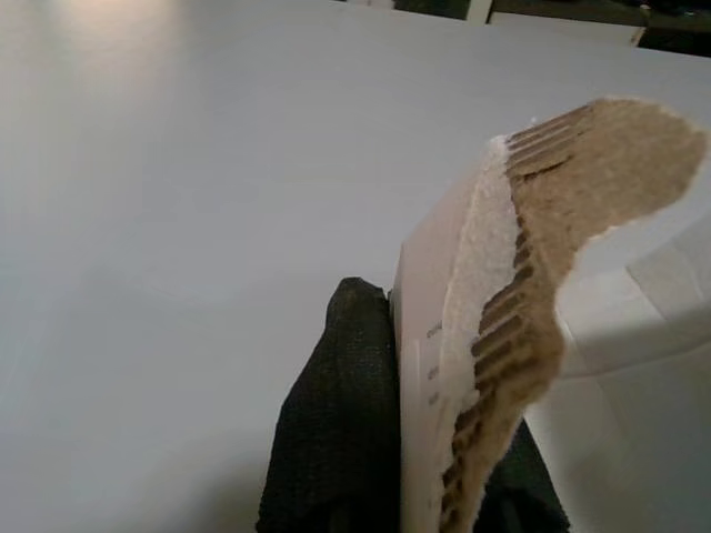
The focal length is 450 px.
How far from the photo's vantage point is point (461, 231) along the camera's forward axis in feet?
0.21

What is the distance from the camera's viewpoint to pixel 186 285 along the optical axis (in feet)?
0.47

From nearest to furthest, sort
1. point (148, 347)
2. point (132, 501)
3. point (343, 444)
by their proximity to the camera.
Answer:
point (343, 444) → point (132, 501) → point (148, 347)

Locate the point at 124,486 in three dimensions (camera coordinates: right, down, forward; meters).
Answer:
(-0.050, 0.049, 0.098)

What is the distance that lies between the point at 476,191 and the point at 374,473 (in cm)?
4.2

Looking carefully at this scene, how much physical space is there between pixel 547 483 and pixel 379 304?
36 mm

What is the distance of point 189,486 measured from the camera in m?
0.10

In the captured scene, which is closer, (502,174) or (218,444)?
(502,174)

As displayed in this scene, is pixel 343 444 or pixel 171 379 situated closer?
pixel 343 444

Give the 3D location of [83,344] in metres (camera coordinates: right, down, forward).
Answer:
(-0.074, 0.023, 0.123)

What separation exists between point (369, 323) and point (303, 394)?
0.02m

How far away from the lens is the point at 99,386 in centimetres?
11.5

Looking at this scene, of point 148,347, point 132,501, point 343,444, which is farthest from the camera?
point 148,347

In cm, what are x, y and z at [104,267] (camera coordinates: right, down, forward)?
(-8.1, 0.1, 14.6)

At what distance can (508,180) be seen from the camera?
6.6 centimetres

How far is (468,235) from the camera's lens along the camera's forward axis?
64 millimetres

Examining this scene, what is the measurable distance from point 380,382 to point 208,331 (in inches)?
3.24

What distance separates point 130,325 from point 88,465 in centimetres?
4.0

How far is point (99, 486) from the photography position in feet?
0.32

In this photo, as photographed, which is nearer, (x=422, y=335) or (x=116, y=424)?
(x=422, y=335)

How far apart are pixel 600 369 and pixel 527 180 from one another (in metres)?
0.10

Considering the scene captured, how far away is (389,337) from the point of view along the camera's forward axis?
0.235 feet

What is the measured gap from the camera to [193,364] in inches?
4.80
